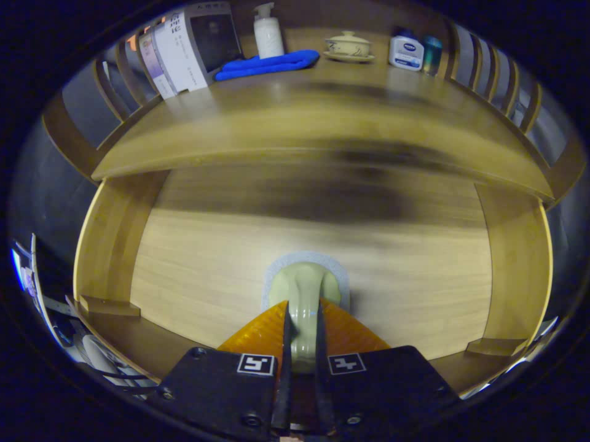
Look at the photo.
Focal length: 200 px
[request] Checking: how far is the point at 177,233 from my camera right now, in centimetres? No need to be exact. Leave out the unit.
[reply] 23
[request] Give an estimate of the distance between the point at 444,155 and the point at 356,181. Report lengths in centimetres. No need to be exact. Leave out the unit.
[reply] 14
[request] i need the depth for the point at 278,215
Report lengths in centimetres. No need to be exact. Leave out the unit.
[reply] 22
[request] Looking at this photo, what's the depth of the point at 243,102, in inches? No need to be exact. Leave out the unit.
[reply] 6
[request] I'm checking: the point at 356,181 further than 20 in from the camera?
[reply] no
